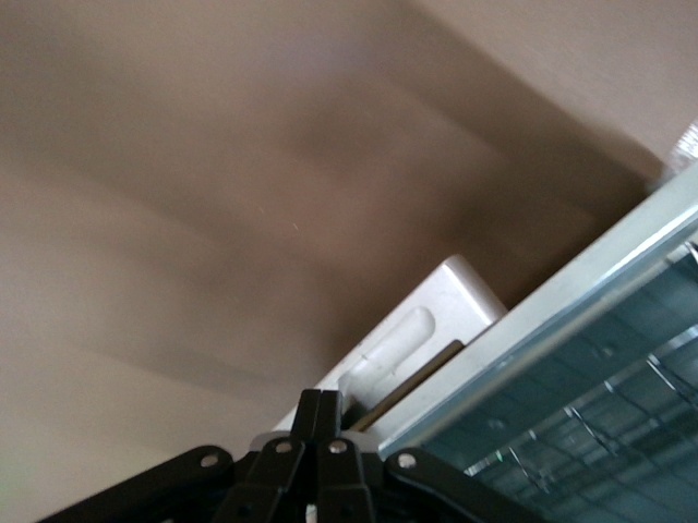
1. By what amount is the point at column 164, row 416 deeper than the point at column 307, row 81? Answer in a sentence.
The point at column 164, row 416 is farther by 147 mm.
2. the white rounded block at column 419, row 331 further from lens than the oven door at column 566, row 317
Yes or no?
yes
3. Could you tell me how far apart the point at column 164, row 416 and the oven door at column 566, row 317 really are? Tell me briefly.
About 339 mm apart.
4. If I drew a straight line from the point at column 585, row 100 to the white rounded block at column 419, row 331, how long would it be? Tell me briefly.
Roughly 160 mm.
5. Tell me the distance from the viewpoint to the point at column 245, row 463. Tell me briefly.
104 mm.
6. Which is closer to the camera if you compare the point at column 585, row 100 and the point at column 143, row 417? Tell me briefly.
The point at column 585, row 100, I think.
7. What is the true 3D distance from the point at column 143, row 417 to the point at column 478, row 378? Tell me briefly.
About 321 mm apart.
